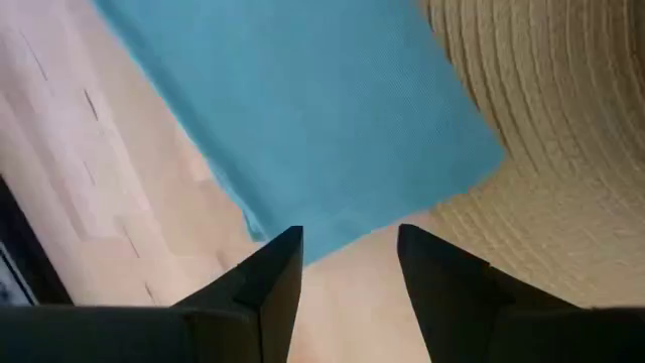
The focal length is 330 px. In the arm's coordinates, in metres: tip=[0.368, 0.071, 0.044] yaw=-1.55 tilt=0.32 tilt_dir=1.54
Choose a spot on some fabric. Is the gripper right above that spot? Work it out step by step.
Fabric: pixel (309, 87)
Where the gripper would land: (379, 194)
Offset right in the image ≈ -0.033 m
Offset up in the image ≈ 0.048 m
Image right, in the arm's axes = (cos(yaw), sin(yaw)) = (cos(-1.55), sin(-1.55)) = (0.021, -1.000)
Image up, in the arm's axes = (-sin(yaw), cos(yaw)) = (1.000, 0.021)
Move = offset right * image right + offset up * image up = -0.033 * (0.021, -1.000) + 0.048 * (1.000, 0.021) = (0.047, 0.034) m
Goal = tip + move = (0.368, 0.071) + (0.047, 0.034) = (0.415, 0.105) m
Length of the move = sqrt(0.047^2 + 0.034^2) = 0.058 m
Lined up (within 0.02 m)? 0.058 >= 0.02, so no
